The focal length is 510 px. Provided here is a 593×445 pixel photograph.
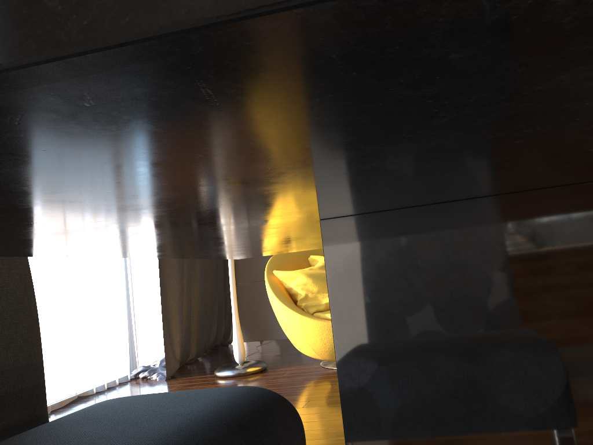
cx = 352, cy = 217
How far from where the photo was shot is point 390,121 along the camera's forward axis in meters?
0.23

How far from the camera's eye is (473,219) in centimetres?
56

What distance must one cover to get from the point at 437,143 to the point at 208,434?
1.70 feet

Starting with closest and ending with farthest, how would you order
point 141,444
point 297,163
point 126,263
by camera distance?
point 297,163 → point 141,444 → point 126,263

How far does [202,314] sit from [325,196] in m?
4.91

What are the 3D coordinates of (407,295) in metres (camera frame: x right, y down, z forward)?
(0.06, 0.09, 0.57)

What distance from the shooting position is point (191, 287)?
4.98 meters

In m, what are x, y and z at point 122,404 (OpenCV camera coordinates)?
(-0.37, 0.30, 0.83)

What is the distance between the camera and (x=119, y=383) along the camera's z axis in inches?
162

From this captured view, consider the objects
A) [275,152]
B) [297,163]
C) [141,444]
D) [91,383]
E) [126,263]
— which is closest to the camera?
[275,152]

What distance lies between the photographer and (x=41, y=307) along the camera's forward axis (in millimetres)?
3263

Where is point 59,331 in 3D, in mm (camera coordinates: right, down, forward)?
(-1939, 757, 3375)

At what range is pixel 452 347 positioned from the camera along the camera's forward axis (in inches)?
21.9

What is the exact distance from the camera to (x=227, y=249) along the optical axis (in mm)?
873

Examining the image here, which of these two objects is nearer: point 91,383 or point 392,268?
point 392,268

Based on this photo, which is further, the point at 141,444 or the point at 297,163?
the point at 141,444

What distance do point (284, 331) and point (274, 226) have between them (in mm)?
3069

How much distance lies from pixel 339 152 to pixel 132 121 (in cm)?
12

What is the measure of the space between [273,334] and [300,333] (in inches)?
106

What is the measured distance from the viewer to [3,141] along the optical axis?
0.65ft

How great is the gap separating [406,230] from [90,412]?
0.60 metres

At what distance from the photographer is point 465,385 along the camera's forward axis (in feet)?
1.80

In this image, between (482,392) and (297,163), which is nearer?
(297,163)
